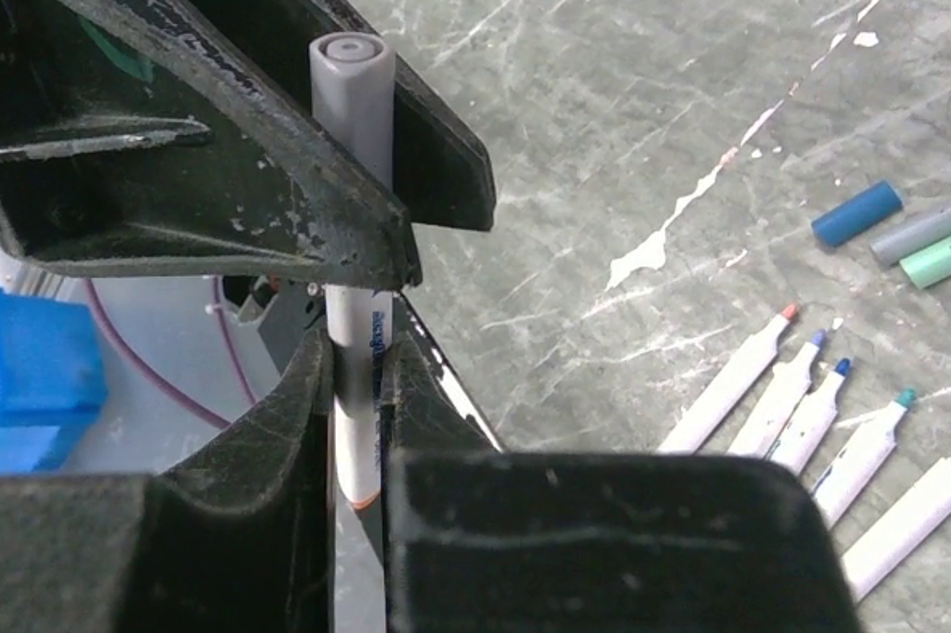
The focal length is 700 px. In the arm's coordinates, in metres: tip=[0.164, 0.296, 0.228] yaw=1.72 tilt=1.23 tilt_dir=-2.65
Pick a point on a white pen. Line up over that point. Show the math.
White pen: at (759, 351)
Spot straight below the gripper: (730, 391)
Offset right in the picture: about 0.013 m
Offset up in the picture: about 0.015 m
Picture right, in the arm's axes = (cos(yaw), sin(yaw)) = (cos(1.72), sin(1.72)) = (-0.149, 0.989)
Picture up, in the arm's axes = (-sin(yaw), cos(yaw)) = (-0.989, -0.149)
Move = offset right * picture right + offset up * picture up = 0.013 * (-0.149, 0.989) + 0.015 * (-0.989, -0.149) = (-0.017, 0.011) m
Goal = tip + move = (0.164, 0.296) + (-0.017, 0.011) = (0.147, 0.307) m
Length of the move = sqrt((-0.017)^2 + 0.011^2) = 0.02025 m
Lined up already (within 0.02 m)? 0.02025 >= 0.02, so no
